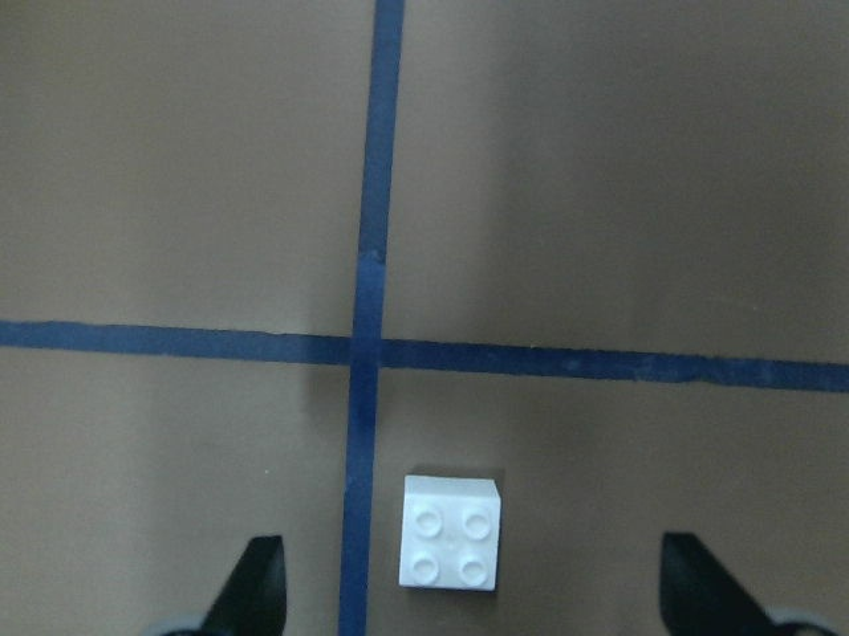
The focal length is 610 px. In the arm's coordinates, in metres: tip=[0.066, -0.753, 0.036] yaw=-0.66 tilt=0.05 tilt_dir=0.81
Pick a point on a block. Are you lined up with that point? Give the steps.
Block: at (453, 516)
Spot straight below the gripper: (469, 507)
Offset right in the image ≈ -0.005 m
Offset up in the image ≈ -0.002 m
Image right, in the arm's axes = (cos(yaw), sin(yaw)) = (cos(-0.66), sin(-0.66)) = (0.790, -0.613)
Image up, in the arm's axes = (-sin(yaw), cos(yaw)) = (0.613, 0.790)
Move = offset right · image right + offset up · image up = -0.005 · (0.790, -0.613) + (-0.002) · (0.613, 0.790) = (-0.005, 0.001) m
Goal = tip + move = (0.066, -0.753) + (-0.005, 0.001) = (0.061, -0.752) m
Length of the move = √((-0.005)² + 0.001²) = 0.005 m
Lined up (within 0.02 m)? 0.005 < 0.02, so yes
